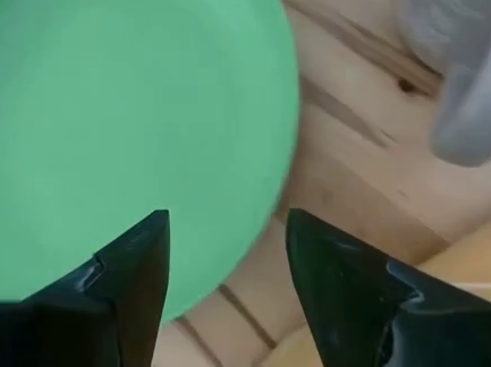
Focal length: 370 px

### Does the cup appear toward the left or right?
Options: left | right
right

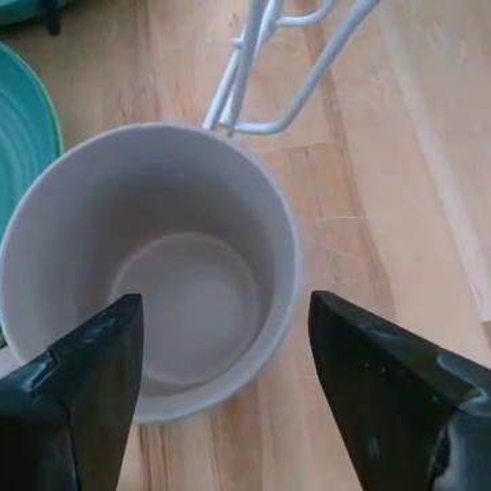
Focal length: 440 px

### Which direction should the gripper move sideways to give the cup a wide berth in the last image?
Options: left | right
right

